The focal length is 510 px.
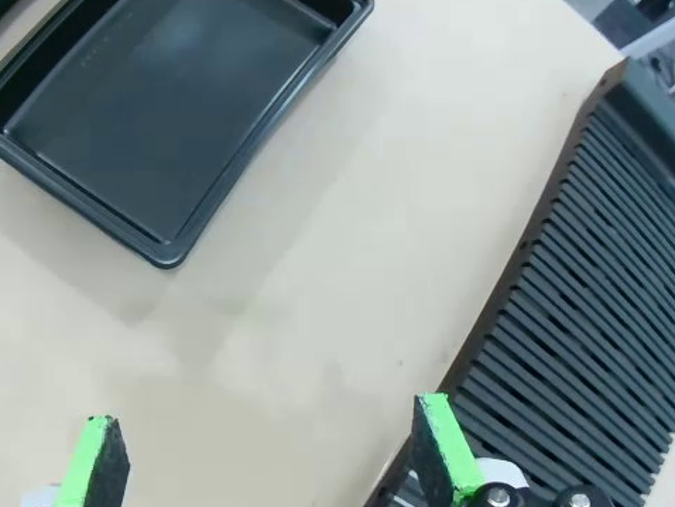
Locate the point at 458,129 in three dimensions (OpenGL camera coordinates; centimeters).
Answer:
(7.4, 7.6, -30.1)

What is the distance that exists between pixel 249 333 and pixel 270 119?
10.5 cm

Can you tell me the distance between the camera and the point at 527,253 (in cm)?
28.0

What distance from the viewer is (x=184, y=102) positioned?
0.26 m

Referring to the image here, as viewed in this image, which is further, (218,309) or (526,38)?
(526,38)

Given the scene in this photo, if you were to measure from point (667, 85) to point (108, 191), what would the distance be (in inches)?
81.07

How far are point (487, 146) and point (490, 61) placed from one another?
0.216 ft

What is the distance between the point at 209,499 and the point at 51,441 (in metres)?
0.08

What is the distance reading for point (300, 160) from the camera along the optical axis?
0.882ft

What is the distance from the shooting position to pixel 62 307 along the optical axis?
0.22 metres

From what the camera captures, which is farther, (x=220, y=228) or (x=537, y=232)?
(x=537, y=232)

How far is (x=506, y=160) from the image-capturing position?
30.6 centimetres

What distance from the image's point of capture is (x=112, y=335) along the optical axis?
0.23 metres

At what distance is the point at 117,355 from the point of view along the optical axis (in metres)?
0.23

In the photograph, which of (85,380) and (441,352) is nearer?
(85,380)

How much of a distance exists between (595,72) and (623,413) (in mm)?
252

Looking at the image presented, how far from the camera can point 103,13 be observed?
248 mm

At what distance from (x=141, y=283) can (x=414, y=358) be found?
146 mm

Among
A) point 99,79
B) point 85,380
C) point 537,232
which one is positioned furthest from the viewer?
point 537,232

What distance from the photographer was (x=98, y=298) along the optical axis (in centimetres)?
22.8

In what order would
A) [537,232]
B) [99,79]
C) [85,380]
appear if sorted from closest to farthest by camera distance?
[85,380] < [99,79] < [537,232]

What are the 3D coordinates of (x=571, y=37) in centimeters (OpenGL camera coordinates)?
(18.6, 17.1, -35.1)

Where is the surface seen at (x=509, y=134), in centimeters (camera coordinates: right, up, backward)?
(11.1, 7.7, -31.1)
